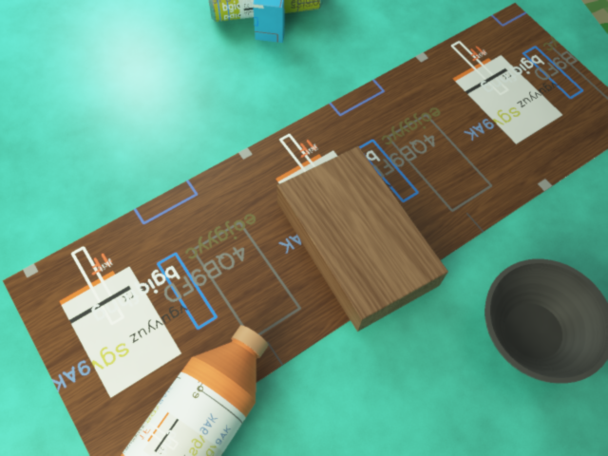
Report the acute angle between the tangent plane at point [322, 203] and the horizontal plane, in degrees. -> 0 degrees
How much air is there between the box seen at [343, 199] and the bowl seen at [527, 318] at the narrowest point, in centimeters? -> 4 centimetres
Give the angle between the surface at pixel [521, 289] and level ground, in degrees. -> 50 degrees
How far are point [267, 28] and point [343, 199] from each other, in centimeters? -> 25 centimetres
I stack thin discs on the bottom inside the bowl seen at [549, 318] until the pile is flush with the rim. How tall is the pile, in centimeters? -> 4 centimetres
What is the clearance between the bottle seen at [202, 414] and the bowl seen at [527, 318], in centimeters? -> 19 centimetres
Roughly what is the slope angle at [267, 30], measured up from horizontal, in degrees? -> 90 degrees
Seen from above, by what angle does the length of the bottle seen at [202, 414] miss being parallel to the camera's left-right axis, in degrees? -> 58 degrees
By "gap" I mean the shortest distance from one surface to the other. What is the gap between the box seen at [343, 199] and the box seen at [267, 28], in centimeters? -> 19 centimetres
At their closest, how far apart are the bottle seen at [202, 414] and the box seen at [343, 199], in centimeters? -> 8 centimetres
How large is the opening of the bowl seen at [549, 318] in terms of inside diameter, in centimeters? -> 11 centimetres
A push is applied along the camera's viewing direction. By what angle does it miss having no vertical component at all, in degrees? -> 64 degrees
